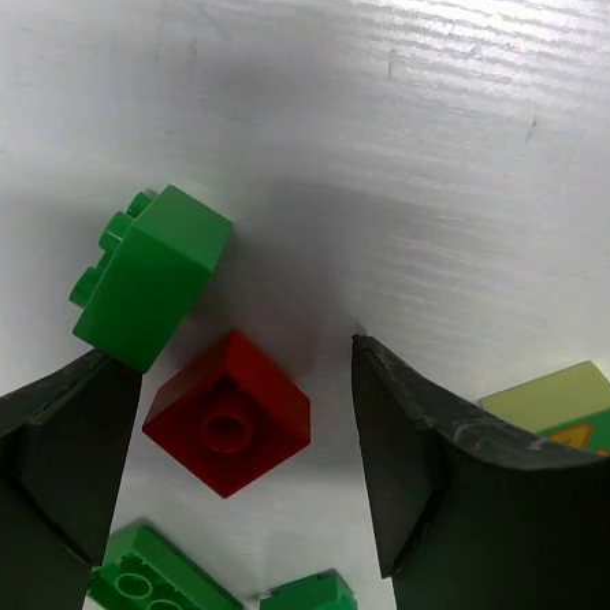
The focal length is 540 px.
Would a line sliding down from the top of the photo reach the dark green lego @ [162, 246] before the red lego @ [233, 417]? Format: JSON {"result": "yes"}
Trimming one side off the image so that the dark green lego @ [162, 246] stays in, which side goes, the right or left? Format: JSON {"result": "right"}
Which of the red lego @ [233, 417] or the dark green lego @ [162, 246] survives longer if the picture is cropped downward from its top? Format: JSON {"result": "the red lego"}
